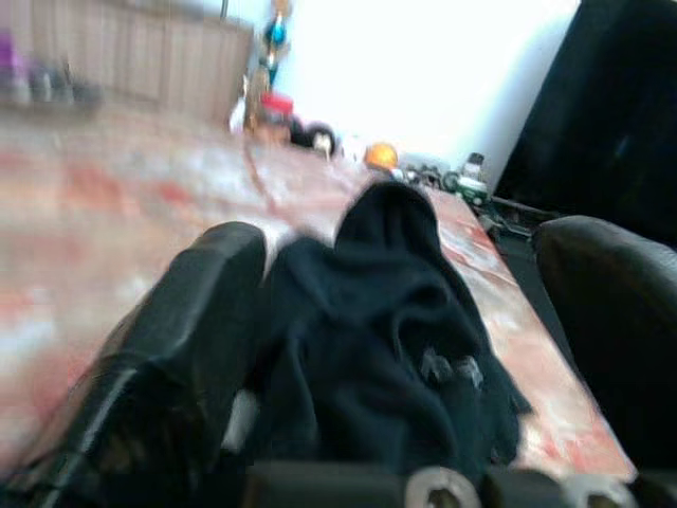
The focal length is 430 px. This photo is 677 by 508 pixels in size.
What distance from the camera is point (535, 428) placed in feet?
0.857

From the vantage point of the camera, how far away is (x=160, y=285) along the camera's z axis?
66 millimetres

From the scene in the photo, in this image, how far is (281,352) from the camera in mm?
157

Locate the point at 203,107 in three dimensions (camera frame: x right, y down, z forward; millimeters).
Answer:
(-349, -353, 1085)

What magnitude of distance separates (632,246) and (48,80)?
2.440 feet

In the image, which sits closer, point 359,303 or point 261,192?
point 359,303

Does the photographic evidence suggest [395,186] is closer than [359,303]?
No

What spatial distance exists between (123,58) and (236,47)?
0.446 metres

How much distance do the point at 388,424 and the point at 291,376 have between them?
39 mm

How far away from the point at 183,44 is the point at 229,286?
0.978 m

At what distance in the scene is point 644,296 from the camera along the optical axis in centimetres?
6.7

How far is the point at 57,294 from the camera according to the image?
0.830 feet

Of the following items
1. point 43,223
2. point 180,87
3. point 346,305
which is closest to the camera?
point 346,305

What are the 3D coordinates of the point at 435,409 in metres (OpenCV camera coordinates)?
(0.036, 0.061, 0.156)

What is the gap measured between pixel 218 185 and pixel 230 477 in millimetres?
457

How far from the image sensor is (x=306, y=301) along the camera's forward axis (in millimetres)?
182

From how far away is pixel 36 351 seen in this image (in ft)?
0.691

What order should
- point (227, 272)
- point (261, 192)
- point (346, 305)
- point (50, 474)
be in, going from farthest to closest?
point (261, 192), point (346, 305), point (227, 272), point (50, 474)

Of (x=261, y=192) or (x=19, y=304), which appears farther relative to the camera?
(x=261, y=192)

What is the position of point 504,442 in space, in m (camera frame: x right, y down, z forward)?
(0.081, 0.098, 0.206)

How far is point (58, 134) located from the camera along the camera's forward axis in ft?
1.665

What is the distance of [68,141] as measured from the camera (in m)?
0.495

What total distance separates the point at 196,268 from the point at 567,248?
0.076m
